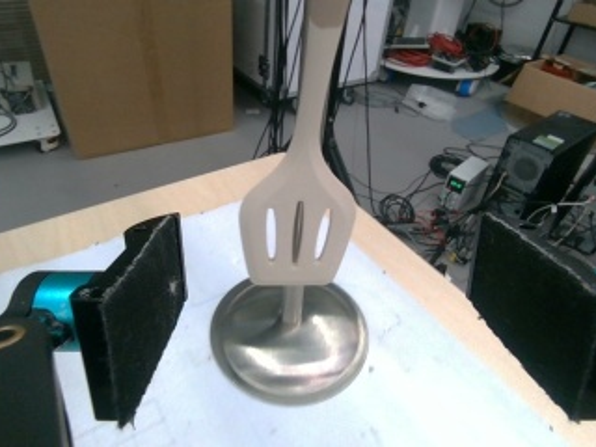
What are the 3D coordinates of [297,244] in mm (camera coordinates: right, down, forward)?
(-1, 16, 296)

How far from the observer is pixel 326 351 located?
1.191 feet

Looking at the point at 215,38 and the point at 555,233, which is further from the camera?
the point at 215,38

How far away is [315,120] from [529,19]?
308.1cm

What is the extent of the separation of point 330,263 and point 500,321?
0.691 ft

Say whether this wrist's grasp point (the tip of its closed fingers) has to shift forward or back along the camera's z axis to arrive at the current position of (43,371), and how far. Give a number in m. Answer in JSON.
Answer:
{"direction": "back", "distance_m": 0.061}

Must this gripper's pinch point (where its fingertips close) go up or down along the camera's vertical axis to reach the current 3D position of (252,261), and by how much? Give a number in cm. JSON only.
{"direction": "down", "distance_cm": 2.2}

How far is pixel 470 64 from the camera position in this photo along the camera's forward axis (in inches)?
100.74

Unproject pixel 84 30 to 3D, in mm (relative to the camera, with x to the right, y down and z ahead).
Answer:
(-768, -694, 1420)

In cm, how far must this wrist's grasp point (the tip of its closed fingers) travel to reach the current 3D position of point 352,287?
33.1

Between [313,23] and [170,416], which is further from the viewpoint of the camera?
[170,416]

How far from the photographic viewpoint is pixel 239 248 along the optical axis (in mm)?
462

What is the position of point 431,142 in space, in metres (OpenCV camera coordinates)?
(0.672, -0.410, 2.067)

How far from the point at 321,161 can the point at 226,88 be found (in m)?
1.72

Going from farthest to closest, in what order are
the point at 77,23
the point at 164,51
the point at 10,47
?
the point at 10,47
the point at 164,51
the point at 77,23

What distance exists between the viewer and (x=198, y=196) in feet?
1.81

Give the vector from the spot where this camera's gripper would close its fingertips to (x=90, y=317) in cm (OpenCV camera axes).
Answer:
(-3.9, 0.9, -4.9)

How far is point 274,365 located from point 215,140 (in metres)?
1.68

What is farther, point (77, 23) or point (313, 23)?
point (77, 23)

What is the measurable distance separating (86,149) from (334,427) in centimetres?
171.4

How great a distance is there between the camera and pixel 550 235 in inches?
58.78

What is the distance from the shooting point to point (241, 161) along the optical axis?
5.906 feet

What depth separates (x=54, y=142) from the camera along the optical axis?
1711mm

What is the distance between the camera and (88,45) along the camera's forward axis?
1456 millimetres

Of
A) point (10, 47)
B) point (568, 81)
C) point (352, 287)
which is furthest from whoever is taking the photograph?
point (568, 81)

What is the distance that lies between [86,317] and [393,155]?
77.82 inches

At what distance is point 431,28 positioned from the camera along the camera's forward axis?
258.2cm
